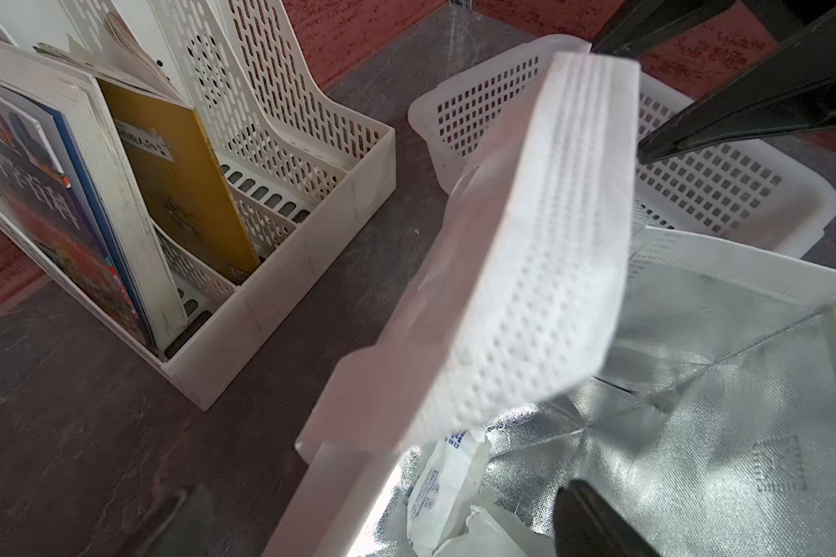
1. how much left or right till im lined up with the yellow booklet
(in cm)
Close to 16.2 cm to the left.
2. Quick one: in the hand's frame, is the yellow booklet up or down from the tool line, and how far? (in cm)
That's 0.7 cm up, gripper frame.
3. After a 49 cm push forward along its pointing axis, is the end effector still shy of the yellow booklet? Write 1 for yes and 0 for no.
0
